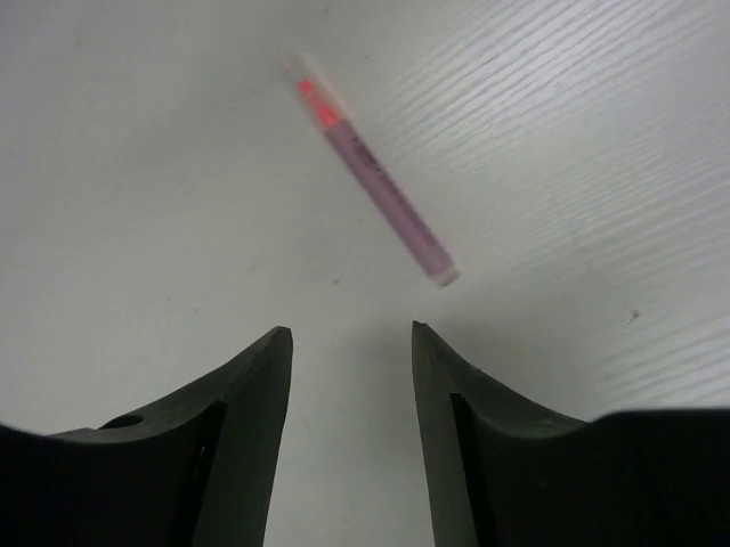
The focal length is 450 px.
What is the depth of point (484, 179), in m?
0.18
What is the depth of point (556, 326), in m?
0.18
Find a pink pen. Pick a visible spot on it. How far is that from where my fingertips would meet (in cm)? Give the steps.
Where the fingertips would meet: at (351, 335), depth ≈ 14.9 cm
Pink pen: at (340, 133), depth ≈ 19.8 cm
Forward = object depth − fingertip depth = 19.8 − 14.9 = 4.9 cm
Right of the fingertips ≈ -0.6 cm
Down from the fingertips ≈ -8.2 cm
Straight-line distance = √(forward² + right² + down²) = √(4.9² + (-0.6)² + (-8.2)²) = 9.6 cm
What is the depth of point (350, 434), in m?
0.23
